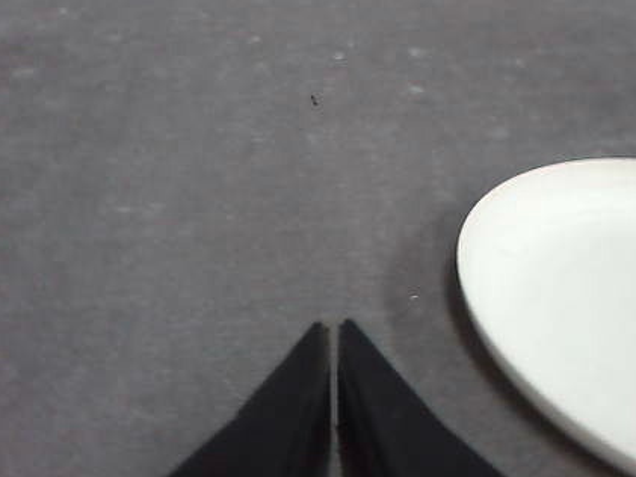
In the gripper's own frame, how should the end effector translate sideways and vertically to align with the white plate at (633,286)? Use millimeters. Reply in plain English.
It's 137 mm to the right and 87 mm down in the gripper's frame.
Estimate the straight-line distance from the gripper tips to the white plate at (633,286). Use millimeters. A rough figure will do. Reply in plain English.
roughly 239 mm
